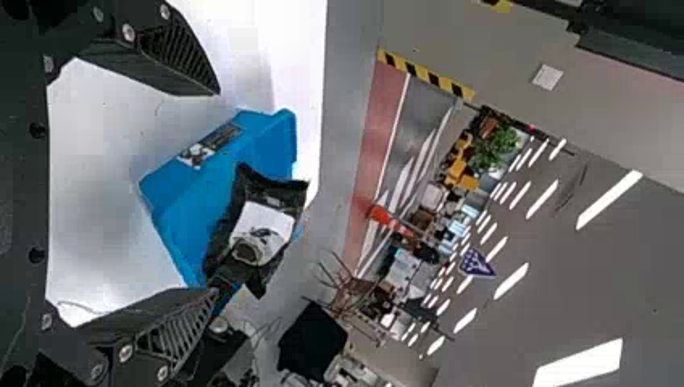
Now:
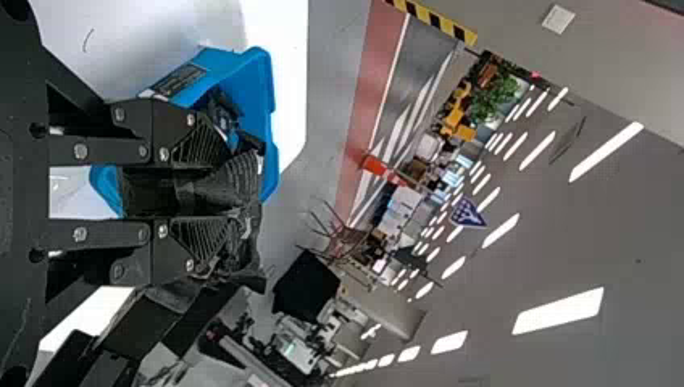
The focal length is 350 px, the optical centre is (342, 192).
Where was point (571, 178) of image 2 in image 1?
[578, 225]
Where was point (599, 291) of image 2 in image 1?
[617, 343]
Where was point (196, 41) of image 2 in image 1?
[235, 105]
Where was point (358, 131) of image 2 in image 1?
[365, 182]
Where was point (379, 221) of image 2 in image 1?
[387, 272]
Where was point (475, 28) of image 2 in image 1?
[470, 85]
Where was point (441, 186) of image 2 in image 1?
[447, 236]
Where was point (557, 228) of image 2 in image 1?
[568, 277]
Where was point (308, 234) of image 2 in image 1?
[316, 285]
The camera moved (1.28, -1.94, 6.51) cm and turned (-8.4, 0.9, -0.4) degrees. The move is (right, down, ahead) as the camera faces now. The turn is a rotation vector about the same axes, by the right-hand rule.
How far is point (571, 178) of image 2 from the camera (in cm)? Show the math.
Same point in image 1: (578, 225)
Lens distortion: small
Without the rotation = (578, 225) rotated by (8.4, -0.9, 0.4) degrees = (569, 175)
Parallax in y = 175 - 178 = -3 px, too small to triangulate
Estimated depth ≈ 468.3 cm
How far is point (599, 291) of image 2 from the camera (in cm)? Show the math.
Same point in image 1: (617, 343)
Lens distortion: small
Without the rotation = (617, 343) rotated by (8.4, -0.9, 0.4) degrees = (594, 286)
Parallax in x = 594 - 599 = -5 px, too small to triangulate
Estimated depth ≈ 298.5 cm
